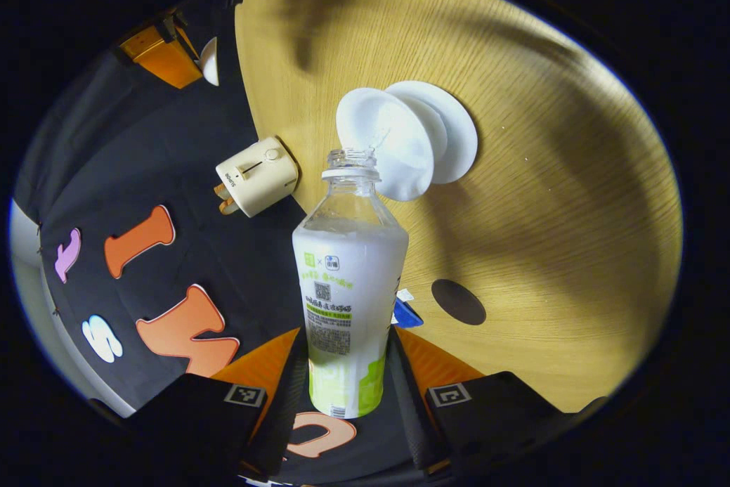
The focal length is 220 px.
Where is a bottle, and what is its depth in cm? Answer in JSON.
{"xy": [349, 238], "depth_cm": 8.8}
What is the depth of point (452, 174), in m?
0.141
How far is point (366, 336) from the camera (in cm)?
10.3
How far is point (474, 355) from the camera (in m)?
0.306
